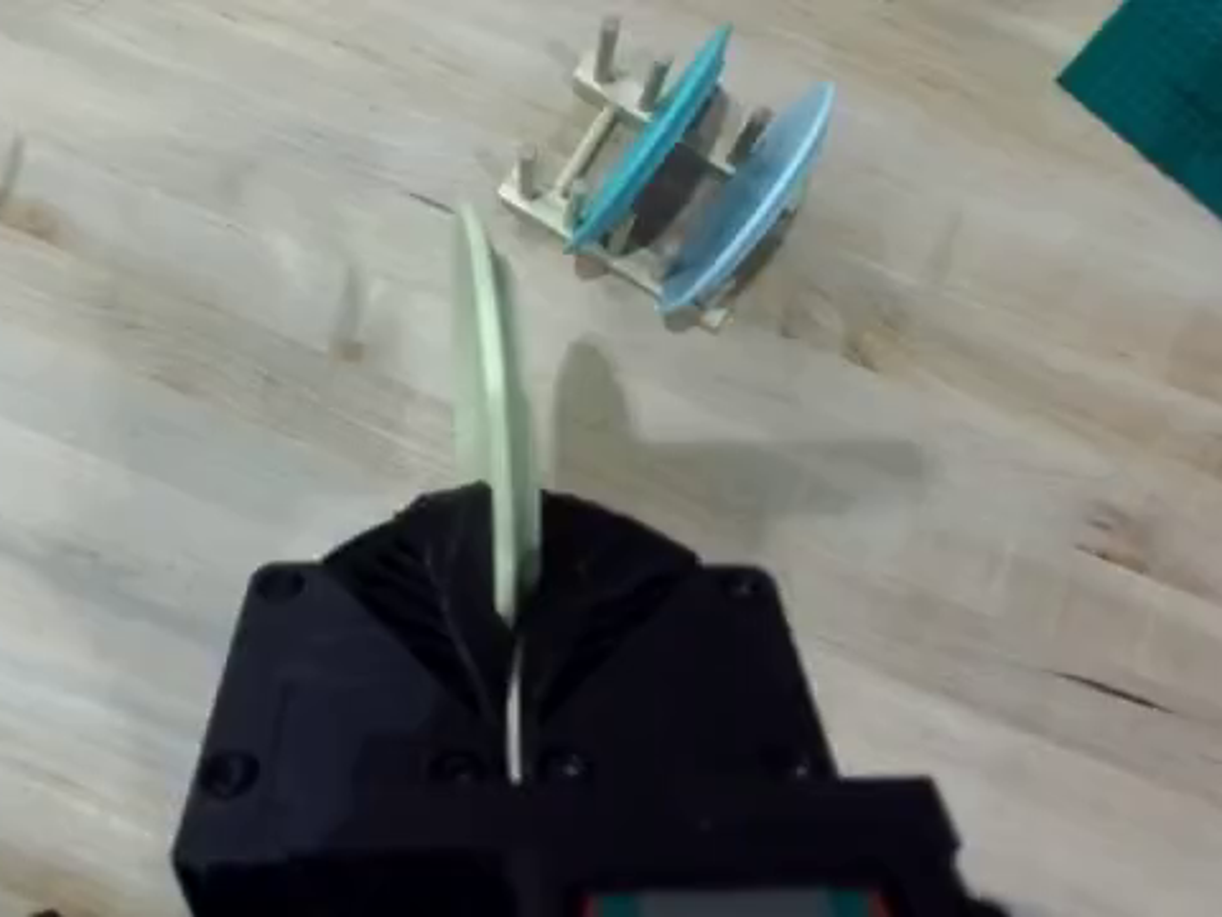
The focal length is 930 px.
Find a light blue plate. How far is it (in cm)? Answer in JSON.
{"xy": [765, 189], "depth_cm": 35.3}
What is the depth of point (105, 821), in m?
0.467
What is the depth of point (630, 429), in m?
0.461
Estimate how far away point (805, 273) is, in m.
0.460
